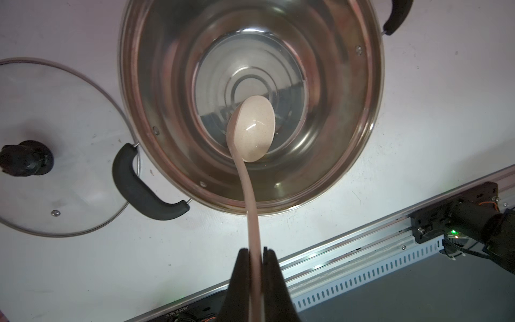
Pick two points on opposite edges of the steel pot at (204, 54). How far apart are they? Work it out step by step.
True size ≈ 26.4 cm
Opposite edges: (125, 107), (378, 107)
Size in pixels = 378 - 125 = 253 px
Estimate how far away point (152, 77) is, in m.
0.19
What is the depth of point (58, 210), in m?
0.28
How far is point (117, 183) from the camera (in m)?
0.17
